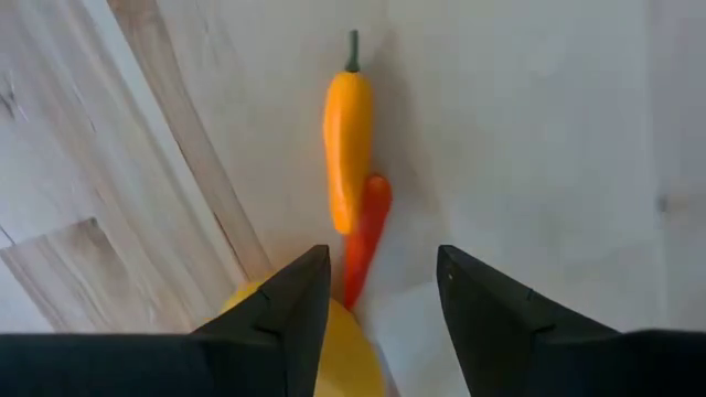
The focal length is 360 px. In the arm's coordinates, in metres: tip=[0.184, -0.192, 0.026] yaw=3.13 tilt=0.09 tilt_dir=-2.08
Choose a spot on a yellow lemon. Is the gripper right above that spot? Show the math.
Yellow lemon: pixel (335, 347)
Going straight down, the gripper lands at: (377, 227)
Gap right in the picture ≈ -0.017 m
Gap up in the picture ≈ -0.037 m
Picture right, in the arm's axes = (cos(yaw), sin(yaw)) = (cos(3.13), sin(3.13)) = (-1.000, 0.012)
Picture up, in the arm's axes = (-sin(yaw), cos(yaw)) = (-0.012, -1.000)
Move = gap right * picture right + gap up * picture up = -0.017 * (-1.000, 0.012) + (-0.037) * (-0.012, -1.000) = (0.017, 0.037) m
Target = tip + move = (0.184, -0.192) + (0.017, 0.037) = (0.201, -0.155) m
Length of the move = sqrt(0.017^2 + 0.037^2) = 0.041 m
Lined up (within 0.02 m)? 0.041 >= 0.02, so no
